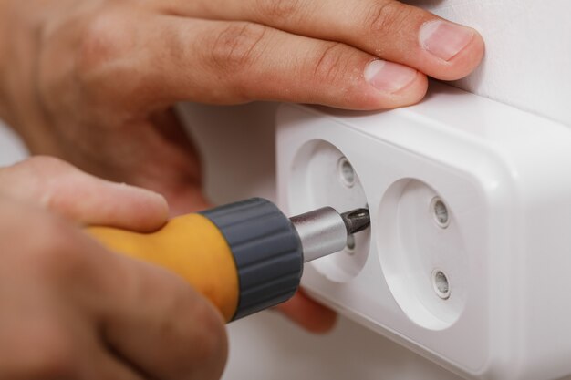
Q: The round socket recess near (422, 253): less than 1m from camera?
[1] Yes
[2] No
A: 1
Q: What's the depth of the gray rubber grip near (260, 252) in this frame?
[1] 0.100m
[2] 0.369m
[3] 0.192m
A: 2
